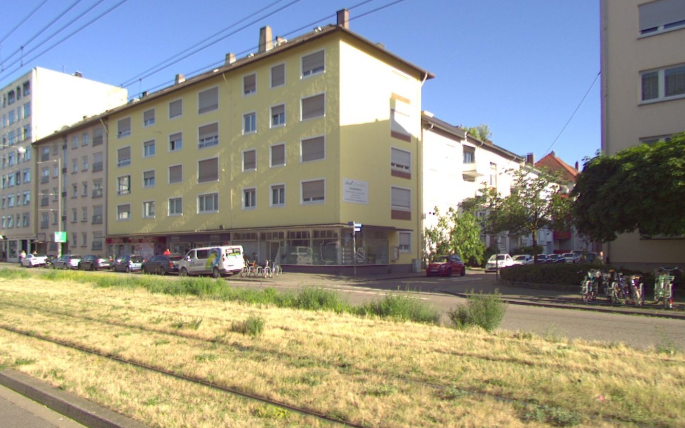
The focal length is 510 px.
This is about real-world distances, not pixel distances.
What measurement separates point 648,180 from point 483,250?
33726 mm

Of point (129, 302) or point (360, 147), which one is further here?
point (360, 147)

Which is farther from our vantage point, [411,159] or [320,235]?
[411,159]

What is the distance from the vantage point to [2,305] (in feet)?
42.5

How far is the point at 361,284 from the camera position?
28109 millimetres

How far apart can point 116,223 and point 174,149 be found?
11.8 meters

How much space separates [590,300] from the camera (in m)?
15.9

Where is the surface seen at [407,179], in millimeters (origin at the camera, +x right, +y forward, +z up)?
(4895, 39264, 2541)

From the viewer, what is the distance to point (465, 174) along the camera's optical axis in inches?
2068

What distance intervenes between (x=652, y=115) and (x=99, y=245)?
49.9m

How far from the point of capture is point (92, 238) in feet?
178

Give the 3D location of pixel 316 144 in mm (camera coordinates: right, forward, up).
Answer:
(-1768, 34219, 4451)

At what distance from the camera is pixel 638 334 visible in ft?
34.0

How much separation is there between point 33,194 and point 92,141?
16255 millimetres

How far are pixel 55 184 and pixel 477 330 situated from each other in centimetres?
6374

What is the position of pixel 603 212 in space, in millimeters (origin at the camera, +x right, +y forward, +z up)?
(8631, 17455, 32)

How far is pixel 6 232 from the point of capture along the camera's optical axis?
69.0 m

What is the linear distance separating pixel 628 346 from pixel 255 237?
103 ft

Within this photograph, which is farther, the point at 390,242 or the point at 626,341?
the point at 390,242

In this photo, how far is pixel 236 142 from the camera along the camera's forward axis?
3936cm

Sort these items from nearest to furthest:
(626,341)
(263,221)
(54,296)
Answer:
1. (626,341)
2. (54,296)
3. (263,221)

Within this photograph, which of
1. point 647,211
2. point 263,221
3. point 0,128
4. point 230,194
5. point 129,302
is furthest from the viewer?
point 0,128

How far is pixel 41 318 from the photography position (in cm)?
1025
